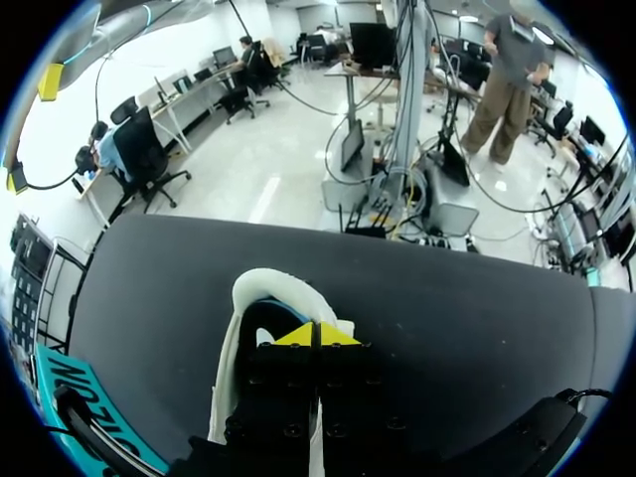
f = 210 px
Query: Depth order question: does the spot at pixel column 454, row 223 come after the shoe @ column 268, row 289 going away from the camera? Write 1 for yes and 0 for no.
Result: 1
